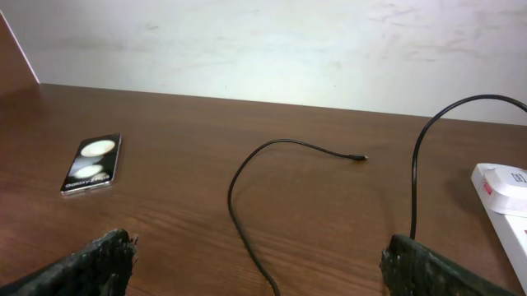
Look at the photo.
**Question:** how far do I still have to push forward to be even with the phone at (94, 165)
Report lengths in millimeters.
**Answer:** 309 mm along the approach axis.

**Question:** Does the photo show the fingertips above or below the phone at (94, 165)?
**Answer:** In the photo, the fingertips are below the phone at (94, 165).

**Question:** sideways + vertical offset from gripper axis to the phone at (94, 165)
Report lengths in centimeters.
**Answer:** Go 27.6 cm to the left and 13.7 cm down.

